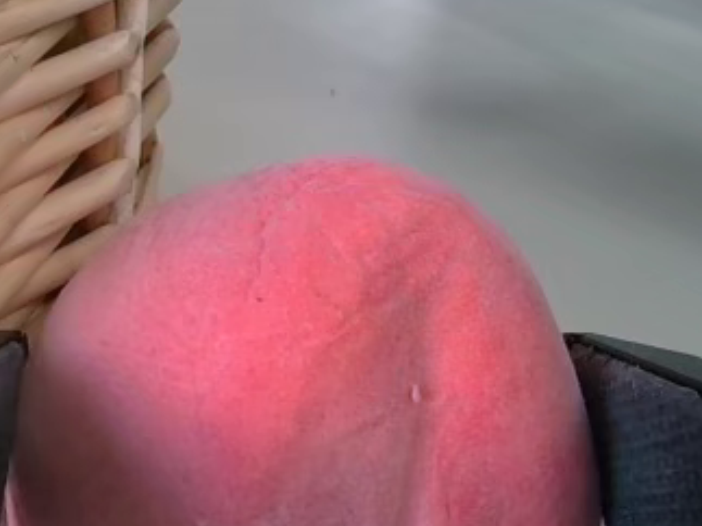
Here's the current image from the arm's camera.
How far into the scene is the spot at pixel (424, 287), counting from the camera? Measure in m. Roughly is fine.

0.09

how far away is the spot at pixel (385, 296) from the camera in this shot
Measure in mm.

86

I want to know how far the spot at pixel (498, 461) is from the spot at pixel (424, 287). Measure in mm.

18

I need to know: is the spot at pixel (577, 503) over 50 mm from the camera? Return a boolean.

true

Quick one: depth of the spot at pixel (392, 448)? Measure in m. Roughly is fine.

0.08

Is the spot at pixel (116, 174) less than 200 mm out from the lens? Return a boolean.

true

